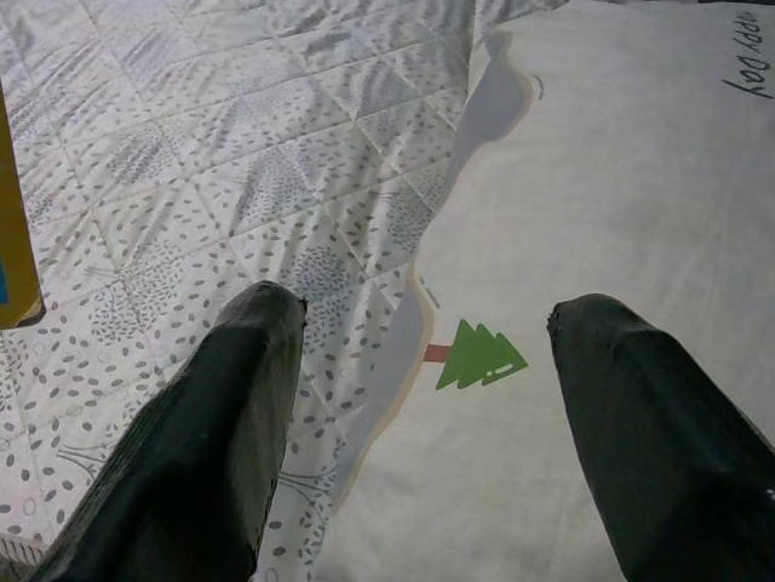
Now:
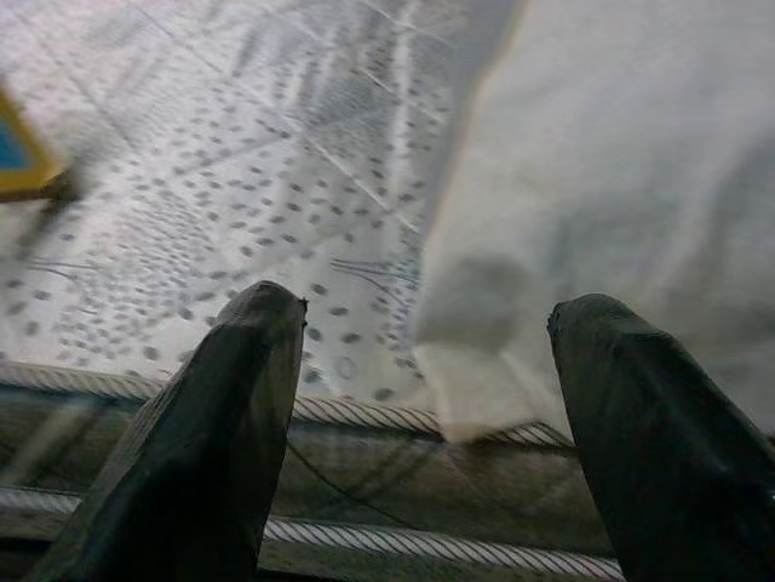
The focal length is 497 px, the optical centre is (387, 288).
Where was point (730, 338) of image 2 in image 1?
out of view
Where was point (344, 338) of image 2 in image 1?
[275, 552]
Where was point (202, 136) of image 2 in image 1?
[197, 311]
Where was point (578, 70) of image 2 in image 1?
[420, 486]
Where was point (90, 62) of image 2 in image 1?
[112, 194]
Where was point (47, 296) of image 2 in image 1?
[73, 483]
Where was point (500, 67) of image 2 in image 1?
[385, 435]
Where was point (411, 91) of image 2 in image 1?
[377, 266]
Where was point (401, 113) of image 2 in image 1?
[363, 296]
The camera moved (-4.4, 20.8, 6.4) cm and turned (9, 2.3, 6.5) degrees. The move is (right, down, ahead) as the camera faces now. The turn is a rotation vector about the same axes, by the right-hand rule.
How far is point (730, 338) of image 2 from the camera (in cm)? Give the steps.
Match in image 1: out of view, so can't triangulate
Depth ≈ 14.6 cm
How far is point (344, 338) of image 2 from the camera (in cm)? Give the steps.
Match in image 1: (275, 552)
Lens distortion: small
With the camera's turn undone = (275, 552) rotated by (-9, -2.3, -6.5) degrees = (280, 679)
Disparity in y = 679 − 338 = 341 px
Pixels from centre = 679 − 288 = 391 px
Depth = (focal length × move down − pixels from centre × move ahead) ÷ disparity = (497 × 20.8 − 391 × 6.4) ÷ 341 = (10337.6 − 2502.4) ÷ 341 = 7835.2 ÷ 341 = 23.0 cm
